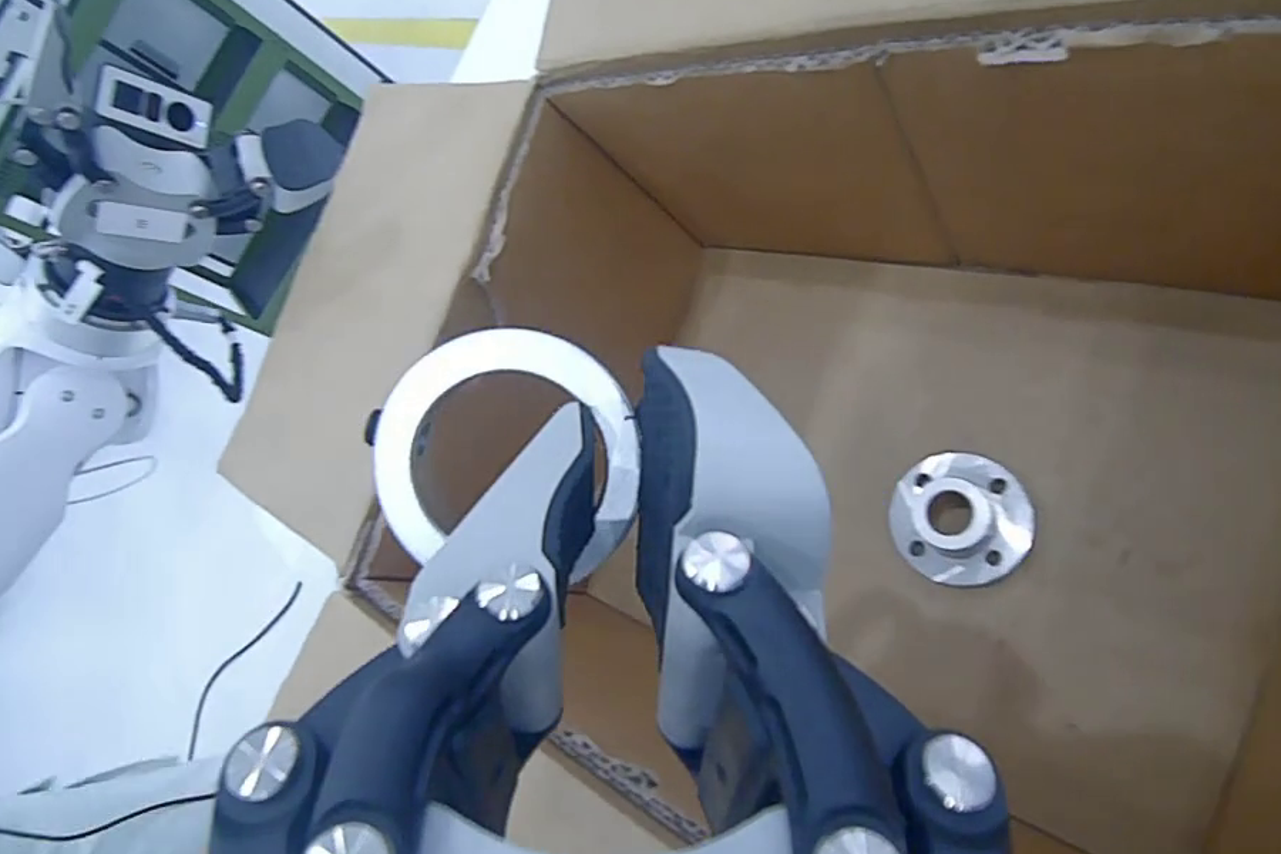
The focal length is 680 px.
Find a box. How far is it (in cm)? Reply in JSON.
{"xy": [1082, 84], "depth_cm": 17.9}
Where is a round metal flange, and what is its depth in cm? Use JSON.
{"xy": [961, 517], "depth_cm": 28.9}
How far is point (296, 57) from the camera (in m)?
1.60
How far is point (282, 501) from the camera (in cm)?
31.7
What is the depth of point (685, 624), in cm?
8.1
